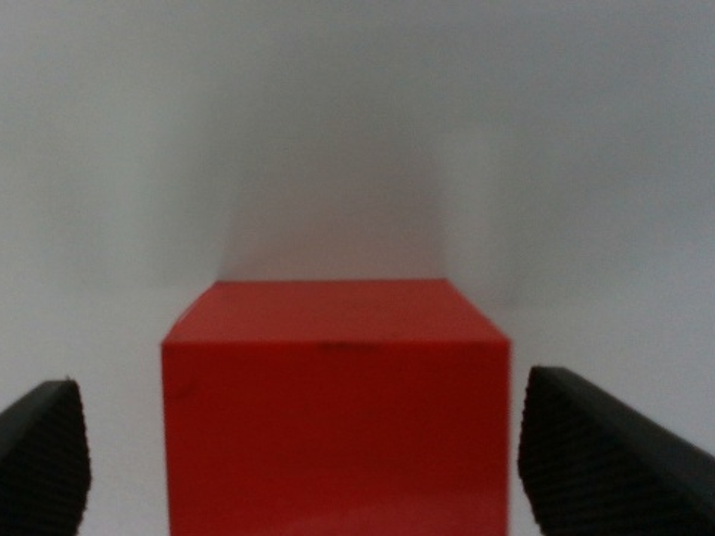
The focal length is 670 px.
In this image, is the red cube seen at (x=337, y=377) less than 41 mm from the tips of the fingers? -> yes
